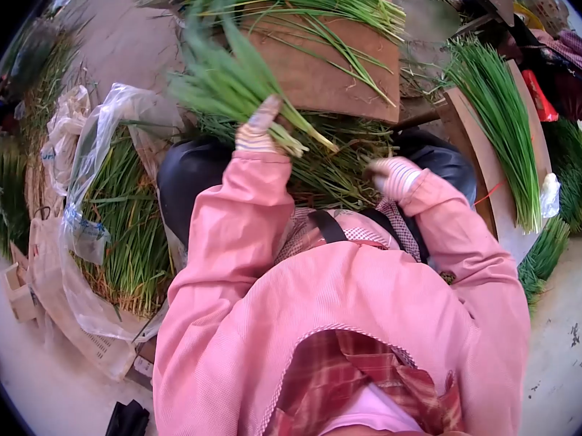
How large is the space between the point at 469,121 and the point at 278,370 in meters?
0.55

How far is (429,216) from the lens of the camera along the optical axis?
11.47 inches

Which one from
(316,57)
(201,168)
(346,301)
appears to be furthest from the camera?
(316,57)

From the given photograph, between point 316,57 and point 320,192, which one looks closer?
point 316,57

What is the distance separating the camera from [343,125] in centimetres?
54.3

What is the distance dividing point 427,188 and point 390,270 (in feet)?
0.47

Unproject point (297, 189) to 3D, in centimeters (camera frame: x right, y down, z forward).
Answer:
(1.7, -7.2, 56.9)

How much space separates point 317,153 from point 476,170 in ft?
1.28

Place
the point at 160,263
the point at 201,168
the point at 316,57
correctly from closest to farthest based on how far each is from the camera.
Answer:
1. the point at 201,168
2. the point at 316,57
3. the point at 160,263

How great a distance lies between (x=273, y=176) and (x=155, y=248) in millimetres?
394

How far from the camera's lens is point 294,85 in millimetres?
359

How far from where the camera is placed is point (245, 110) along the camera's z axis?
0.898 ft

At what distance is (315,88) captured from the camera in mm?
363

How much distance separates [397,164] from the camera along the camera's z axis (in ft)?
1.08

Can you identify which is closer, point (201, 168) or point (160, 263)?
point (201, 168)

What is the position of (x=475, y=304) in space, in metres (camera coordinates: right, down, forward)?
(0.213, 0.101, 0.178)

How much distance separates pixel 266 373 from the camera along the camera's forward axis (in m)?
0.15

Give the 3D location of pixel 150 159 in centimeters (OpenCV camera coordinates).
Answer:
(-32.8, -13.6, 43.2)

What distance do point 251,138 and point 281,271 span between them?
0.17 metres

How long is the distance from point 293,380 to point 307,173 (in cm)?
43.2

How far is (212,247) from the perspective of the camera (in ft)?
0.90

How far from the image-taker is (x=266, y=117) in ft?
0.86
